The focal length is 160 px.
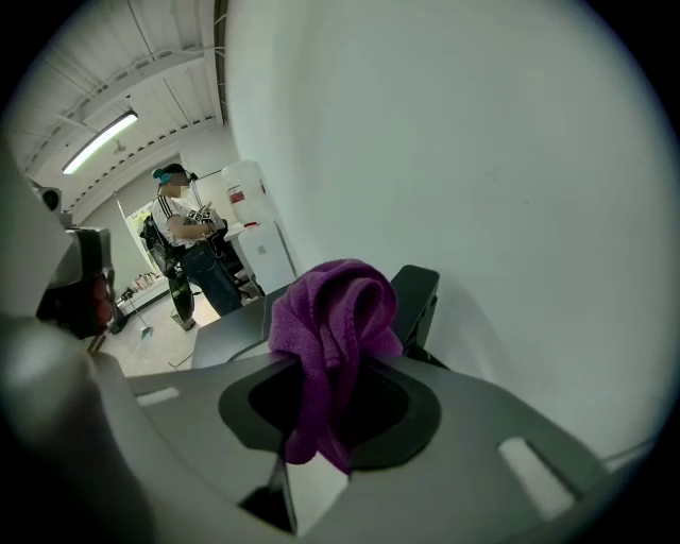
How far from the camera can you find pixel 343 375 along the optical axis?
76 mm

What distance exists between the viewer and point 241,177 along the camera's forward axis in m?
0.899

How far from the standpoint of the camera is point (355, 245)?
13.54 inches

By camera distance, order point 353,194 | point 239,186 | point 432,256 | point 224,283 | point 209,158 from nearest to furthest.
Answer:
point 432,256 → point 353,194 → point 239,186 → point 224,283 → point 209,158

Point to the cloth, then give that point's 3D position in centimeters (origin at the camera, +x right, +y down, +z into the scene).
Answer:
[335, 319], at (-0.3, 2.5, 8.0)

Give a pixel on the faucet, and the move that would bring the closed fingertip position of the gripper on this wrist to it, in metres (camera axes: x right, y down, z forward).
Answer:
(417, 301), offset (0.086, -0.021, 0.047)

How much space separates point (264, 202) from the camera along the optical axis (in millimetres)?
1069

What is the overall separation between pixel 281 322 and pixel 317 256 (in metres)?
0.535

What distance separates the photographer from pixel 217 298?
1038 mm

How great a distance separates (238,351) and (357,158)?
1.644ft

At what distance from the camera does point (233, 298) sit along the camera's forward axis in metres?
1.142

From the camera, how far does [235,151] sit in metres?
2.516

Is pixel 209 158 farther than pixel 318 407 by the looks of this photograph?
Yes

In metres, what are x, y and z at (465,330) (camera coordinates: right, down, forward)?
(0.171, 0.083, 0.178)

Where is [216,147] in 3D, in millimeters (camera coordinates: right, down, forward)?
(-2532, -2508, 2304)

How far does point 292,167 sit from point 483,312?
576mm

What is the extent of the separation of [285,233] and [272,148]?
54.7 centimetres

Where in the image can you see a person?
[185, 239]

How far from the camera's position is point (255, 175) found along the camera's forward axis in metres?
0.958
